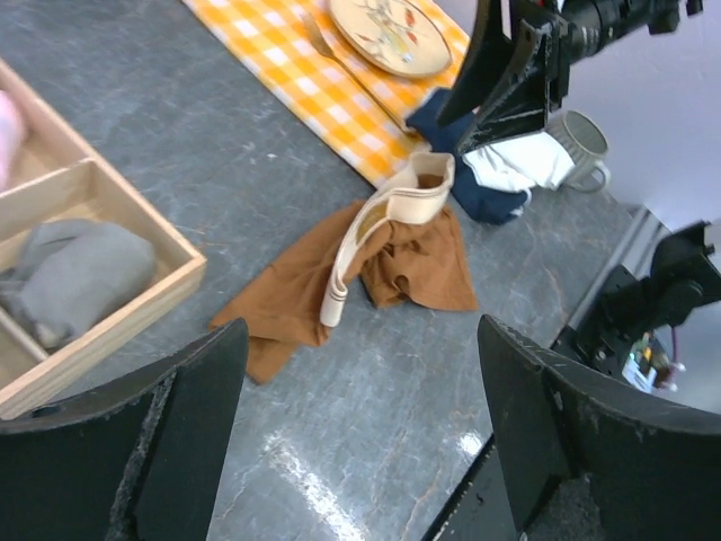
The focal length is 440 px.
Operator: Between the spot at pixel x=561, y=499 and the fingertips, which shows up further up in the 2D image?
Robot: The fingertips
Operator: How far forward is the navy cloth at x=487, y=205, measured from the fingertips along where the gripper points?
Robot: ~331 mm
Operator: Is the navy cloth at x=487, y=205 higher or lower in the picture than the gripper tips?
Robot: Higher
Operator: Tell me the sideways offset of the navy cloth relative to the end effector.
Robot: Right: 151 mm
